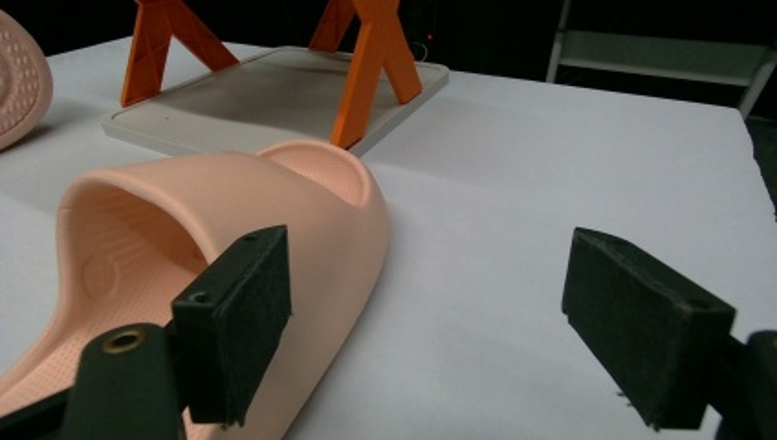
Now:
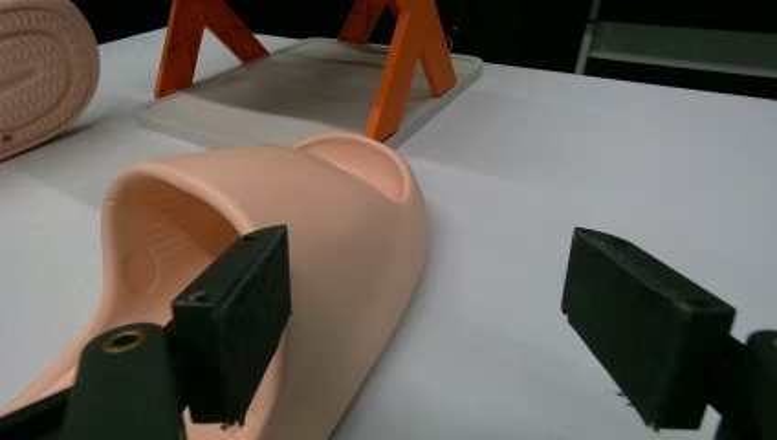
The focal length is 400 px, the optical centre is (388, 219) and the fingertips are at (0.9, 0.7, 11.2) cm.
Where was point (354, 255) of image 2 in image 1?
[309, 256]
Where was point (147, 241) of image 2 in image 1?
[105, 247]
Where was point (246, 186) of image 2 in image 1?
[204, 193]
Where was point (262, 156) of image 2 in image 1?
[219, 162]
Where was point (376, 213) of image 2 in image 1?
[335, 217]
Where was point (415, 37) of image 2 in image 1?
[378, 46]
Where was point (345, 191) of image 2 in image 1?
[305, 196]
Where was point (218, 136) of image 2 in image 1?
[185, 144]
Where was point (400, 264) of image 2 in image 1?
[357, 265]
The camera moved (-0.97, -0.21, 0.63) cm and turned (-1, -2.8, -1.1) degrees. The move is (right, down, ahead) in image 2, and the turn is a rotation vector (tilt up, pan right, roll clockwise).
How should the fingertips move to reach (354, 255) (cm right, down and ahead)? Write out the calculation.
In image 1: (309, 256)
Lens distortion: small
Without the rotation = (309, 256) rotated by (1, 2.8, 1.1) degrees = (329, 247)
Disparity in x = 329 - 354 = -25 px
Pixels from centre = 329 - 388 = -59 px
Depth = (focal length * move right - pixels from centre * move ahead) / disparity = (400 * (-0.97) - (-59) * 0.63) / (-25) = (-388 - (-37.17)) / (-25) = -350.83 / (-25) = 14.0 cm
Right of the camera = (x - centre x) * depth / focal length = (354 - 388) * 14.0 / 400 = -1.2 cm
Down from the camera = (y - centre y) * depth / focal length = (255 - 219) * 14.0 / 400 = 1.3 cm
Offset = (right, down, depth) - fingertips = (-1.2, 1.3, 14.0) - (0.9, 0.7, 11.2) = (-2.1, 0.6, 2.8) cm
Would closing now pinch that exact spot? no
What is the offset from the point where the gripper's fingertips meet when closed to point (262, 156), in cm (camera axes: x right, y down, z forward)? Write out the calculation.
In image 1: (219, 162)
Lens distortion: small
Without the rotation = (219, 162) rotated by (1, 2.8, 1.1) degrees = (242, 153)
Disparity in x = 242 - 262 = -20 px
Pixels from centre = 242 - 388 = -146 px
Depth = (focal length * move right - pixels from centre * move ahead) / disparity = (400 * (-0.97) - (-146) * 0.63) / (-20) = (-388 - (-91.98)) / (-20) = -296.02 / (-20) = 14.8 cm
Right of the camera = (x - centre x) * depth / focal length = (262 - 388) * 14.8 / 400 = -4.7 cm
Down from the camera = (y - centre y) * depth / focal length = (156 - 219) * 14.8 / 400 = -2.3 cm
Offset = (right, down, depth) - fingertips = (-4.7, -2.3, 14.8) - (0.9, 0.7, 11.2) = (-5.6, -3.0, 3.6) cm
Would closing now pinch that exact spot? no
